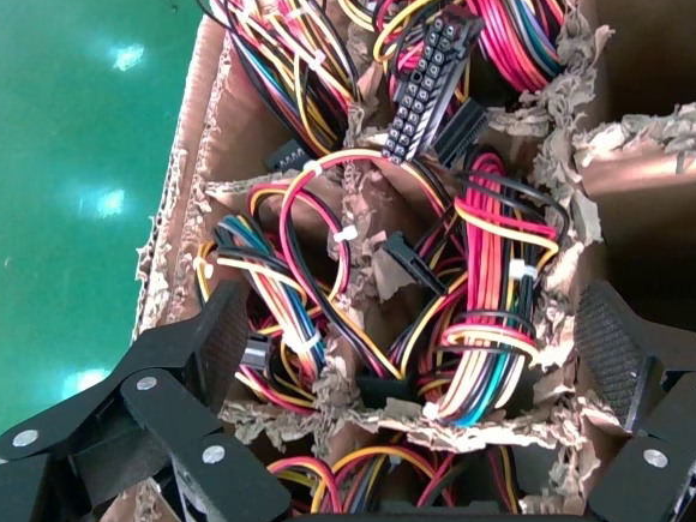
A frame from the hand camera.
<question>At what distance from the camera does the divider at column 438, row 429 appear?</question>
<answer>16.5 centimetres</answer>
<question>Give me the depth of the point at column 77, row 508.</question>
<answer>9.8 centimetres</answer>
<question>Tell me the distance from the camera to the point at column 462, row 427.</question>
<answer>16.2 centimetres</answer>
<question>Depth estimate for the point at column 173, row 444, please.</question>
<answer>9.1 centimetres</answer>
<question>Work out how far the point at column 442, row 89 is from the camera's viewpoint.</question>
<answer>16.9 centimetres</answer>
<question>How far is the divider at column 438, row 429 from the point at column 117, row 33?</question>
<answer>223.2 centimetres</answer>
